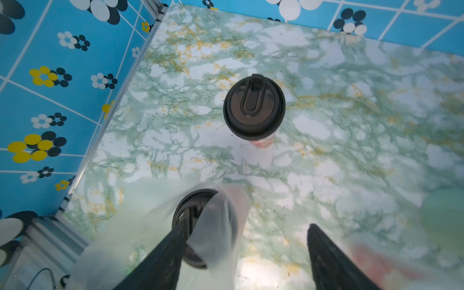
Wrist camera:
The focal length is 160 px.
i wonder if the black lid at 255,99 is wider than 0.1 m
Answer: No.
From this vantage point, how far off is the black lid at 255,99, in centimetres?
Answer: 21.6
